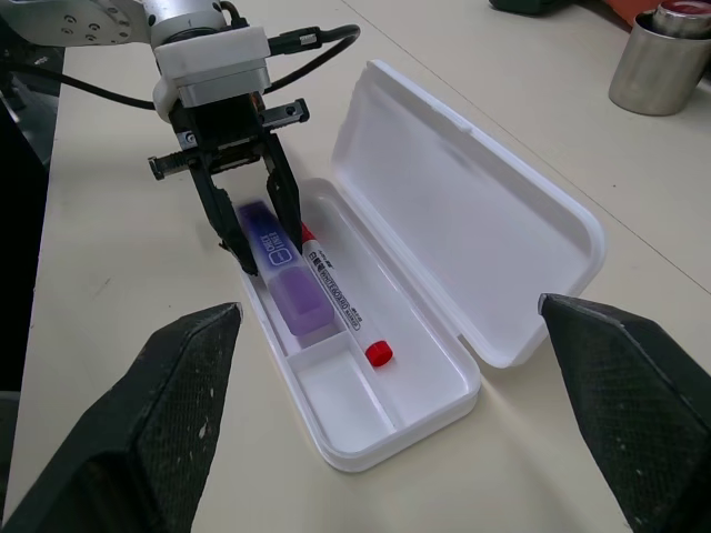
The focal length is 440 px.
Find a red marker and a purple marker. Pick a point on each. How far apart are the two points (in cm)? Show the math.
Red marker: pixel (367, 333), depth ≈ 23.5 cm
Purple marker: pixel (304, 308), depth ≈ 23.5 cm
Gap in the image plane ≈ 3.6 cm
Depth gap = 23.5 - 23.5 = 0.0 cm
Distance = √(gap in the image plane² + depth gap²) = √(3.6² + 0.0²) = 3.6 cm
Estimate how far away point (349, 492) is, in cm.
19.5
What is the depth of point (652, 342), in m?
0.07
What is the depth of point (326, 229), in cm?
30.5
